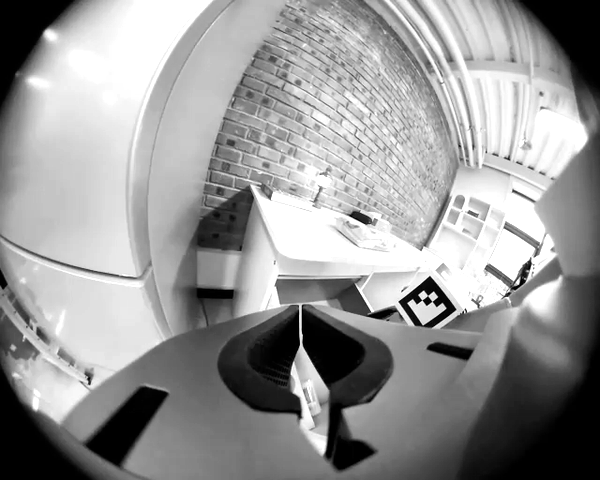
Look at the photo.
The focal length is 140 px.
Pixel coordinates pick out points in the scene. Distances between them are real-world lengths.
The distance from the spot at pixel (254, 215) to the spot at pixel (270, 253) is 11.1 inches.
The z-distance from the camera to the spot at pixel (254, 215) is 20.4 inches.
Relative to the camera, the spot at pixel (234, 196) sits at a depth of 25.3 inches.
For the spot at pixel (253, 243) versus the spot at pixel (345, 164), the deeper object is the spot at pixel (345, 164).
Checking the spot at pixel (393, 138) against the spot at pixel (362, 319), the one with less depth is the spot at pixel (362, 319).
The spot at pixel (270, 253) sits 11.2 inches from the camera.
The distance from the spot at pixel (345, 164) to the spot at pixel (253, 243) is 28.5 inches.
